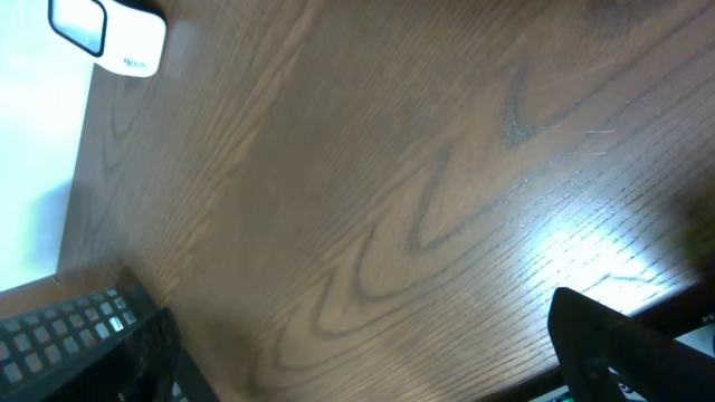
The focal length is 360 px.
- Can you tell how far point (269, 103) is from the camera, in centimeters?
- 41.0cm
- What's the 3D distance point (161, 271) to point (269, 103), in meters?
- 0.408m
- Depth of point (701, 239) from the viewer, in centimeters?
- 23.8cm
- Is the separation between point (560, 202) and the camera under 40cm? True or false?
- true
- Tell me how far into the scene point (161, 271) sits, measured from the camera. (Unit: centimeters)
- 63.5cm
